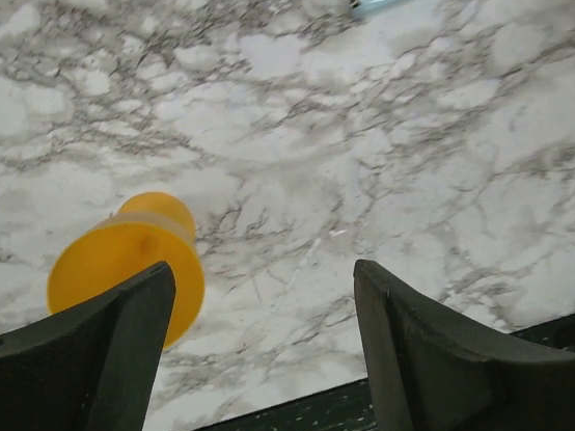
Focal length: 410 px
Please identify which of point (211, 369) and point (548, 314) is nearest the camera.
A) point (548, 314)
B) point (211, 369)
B
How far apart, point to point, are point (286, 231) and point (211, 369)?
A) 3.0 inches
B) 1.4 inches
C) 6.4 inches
C
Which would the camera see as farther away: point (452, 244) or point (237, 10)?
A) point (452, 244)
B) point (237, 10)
A
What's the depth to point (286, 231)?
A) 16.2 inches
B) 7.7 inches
A
